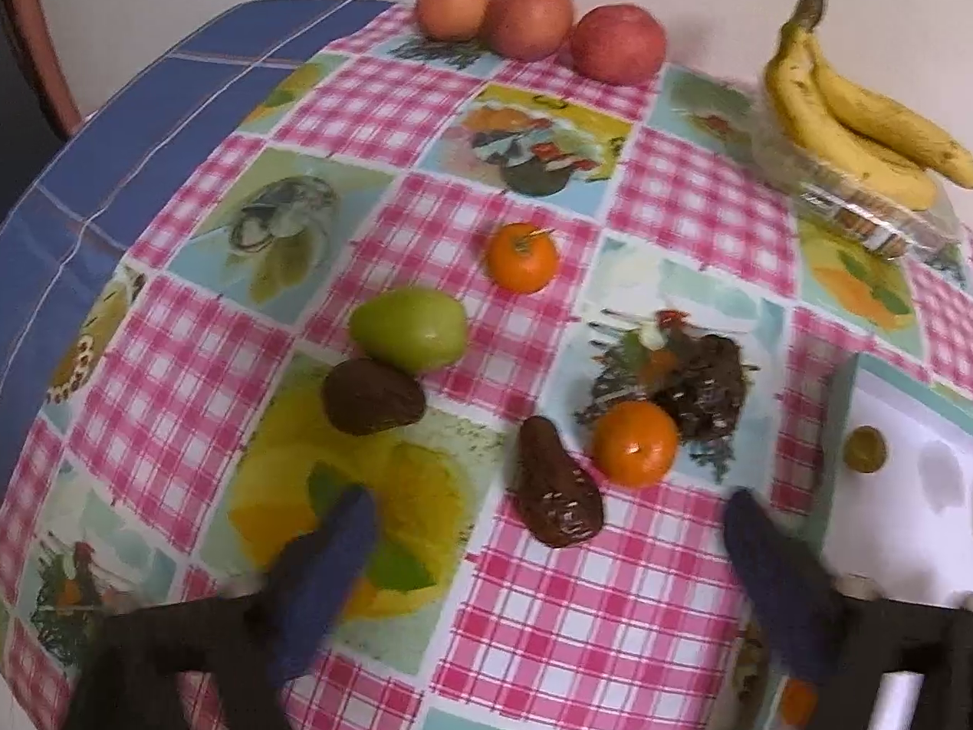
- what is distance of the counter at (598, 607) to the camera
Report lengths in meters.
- About 0.175 meters.
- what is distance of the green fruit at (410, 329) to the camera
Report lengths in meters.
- About 0.186 meters.
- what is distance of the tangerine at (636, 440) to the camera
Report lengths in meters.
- About 0.180 meters.
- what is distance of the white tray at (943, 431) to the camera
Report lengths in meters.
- About 0.219 meters.
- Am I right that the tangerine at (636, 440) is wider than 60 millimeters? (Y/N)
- N
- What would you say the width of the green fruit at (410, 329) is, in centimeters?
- Approximately 3.5 centimeters.
